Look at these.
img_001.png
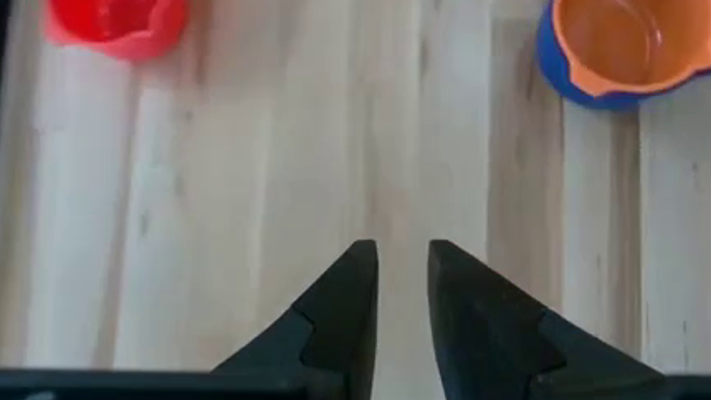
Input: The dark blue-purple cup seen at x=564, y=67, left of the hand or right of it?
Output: right
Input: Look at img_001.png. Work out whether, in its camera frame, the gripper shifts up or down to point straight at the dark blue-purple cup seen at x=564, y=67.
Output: up
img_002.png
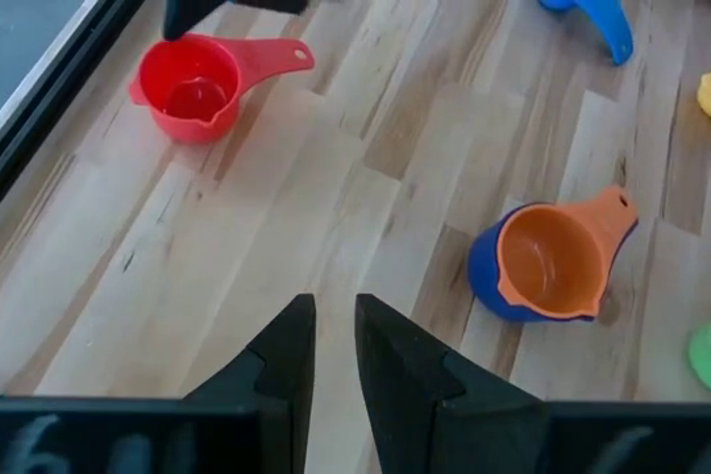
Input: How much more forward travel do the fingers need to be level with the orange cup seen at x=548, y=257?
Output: about 22.1 cm
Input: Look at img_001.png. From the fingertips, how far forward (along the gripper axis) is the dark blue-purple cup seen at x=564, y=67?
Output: about 18.4 cm
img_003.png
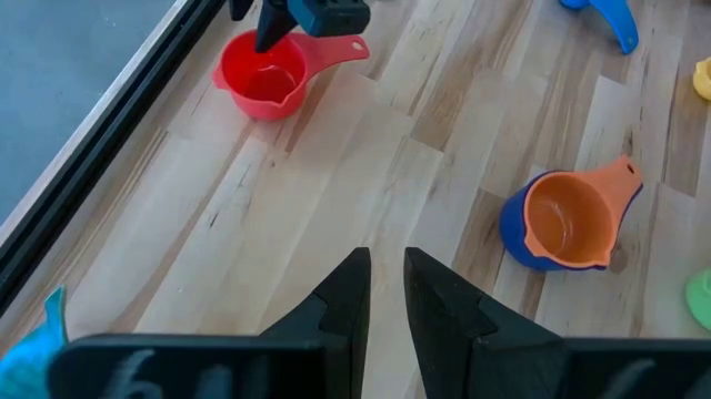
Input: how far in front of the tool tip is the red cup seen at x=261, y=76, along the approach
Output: about 28.1 cm
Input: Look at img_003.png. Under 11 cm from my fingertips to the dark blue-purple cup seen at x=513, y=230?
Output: no
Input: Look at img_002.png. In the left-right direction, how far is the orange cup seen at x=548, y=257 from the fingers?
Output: 18.9 cm to the right
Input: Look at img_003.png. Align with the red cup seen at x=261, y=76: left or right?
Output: left
